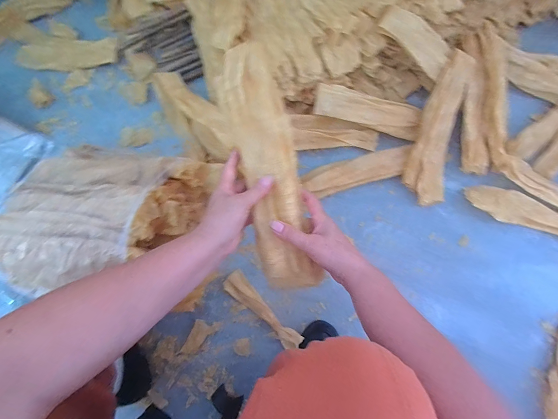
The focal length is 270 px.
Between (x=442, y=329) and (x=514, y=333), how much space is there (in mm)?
146

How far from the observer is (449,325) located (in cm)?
59.4

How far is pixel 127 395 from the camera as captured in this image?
1.904ft

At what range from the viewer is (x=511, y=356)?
56.3 cm

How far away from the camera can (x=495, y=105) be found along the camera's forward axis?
62.5cm

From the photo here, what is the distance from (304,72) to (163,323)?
0.666 metres

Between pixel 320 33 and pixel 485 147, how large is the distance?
47.6 cm

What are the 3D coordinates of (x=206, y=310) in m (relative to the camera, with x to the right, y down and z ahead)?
(-0.169, 0.236, 0.621)

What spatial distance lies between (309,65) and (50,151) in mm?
636

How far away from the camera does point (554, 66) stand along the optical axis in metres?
0.662

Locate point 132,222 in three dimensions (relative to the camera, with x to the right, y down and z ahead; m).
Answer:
(-0.246, 0.022, 0.445)

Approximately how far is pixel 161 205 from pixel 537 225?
82.8 cm

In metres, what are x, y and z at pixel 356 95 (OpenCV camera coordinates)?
(0.185, -0.271, 0.634)

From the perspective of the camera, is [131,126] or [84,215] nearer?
[84,215]

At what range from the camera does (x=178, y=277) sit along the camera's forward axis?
0.286m

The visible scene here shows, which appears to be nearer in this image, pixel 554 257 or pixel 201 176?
pixel 201 176

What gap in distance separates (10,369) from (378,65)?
2.573 ft

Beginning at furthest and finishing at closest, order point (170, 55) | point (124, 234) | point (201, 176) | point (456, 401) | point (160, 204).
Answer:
point (170, 55) > point (201, 176) > point (160, 204) > point (124, 234) > point (456, 401)

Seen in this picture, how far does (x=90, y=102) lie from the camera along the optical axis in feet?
2.517

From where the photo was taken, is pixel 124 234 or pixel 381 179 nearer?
pixel 124 234

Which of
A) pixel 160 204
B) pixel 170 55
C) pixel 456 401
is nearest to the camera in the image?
pixel 456 401

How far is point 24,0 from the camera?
2.566 ft

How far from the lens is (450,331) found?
23.31 inches
